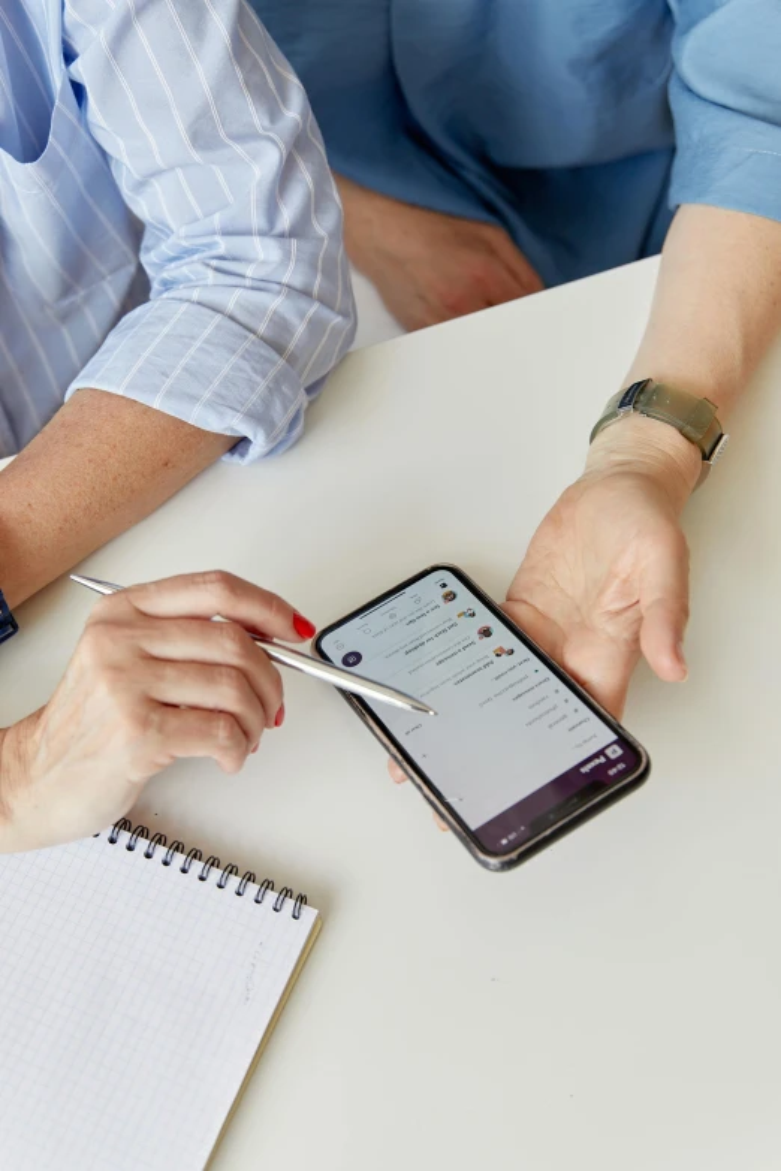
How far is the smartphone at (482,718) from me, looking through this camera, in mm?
530 mm

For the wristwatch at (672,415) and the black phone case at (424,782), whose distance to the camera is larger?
The wristwatch

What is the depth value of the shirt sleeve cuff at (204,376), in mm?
603 mm

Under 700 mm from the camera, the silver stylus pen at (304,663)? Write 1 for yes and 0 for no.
1

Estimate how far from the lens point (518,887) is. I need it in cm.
51.6 cm

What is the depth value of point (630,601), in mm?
553 mm

